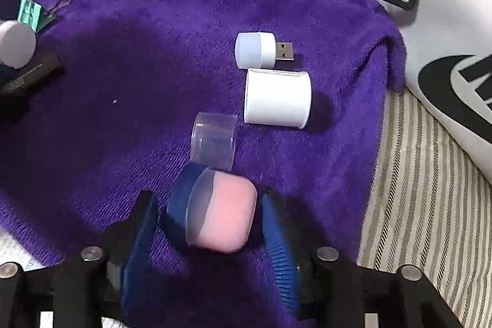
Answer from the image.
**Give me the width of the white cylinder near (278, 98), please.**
0.032m

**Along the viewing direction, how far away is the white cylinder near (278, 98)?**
0.136m

